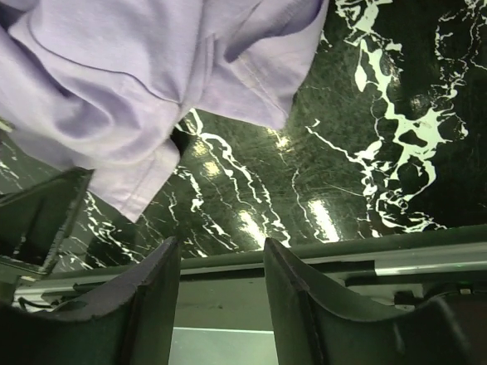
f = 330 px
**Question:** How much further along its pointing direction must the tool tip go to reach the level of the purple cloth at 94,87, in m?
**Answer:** 0.114

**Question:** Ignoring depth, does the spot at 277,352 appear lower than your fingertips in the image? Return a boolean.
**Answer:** True

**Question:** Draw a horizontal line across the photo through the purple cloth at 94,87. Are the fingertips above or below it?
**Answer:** Below

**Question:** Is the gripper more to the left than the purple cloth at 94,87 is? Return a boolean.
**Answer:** False

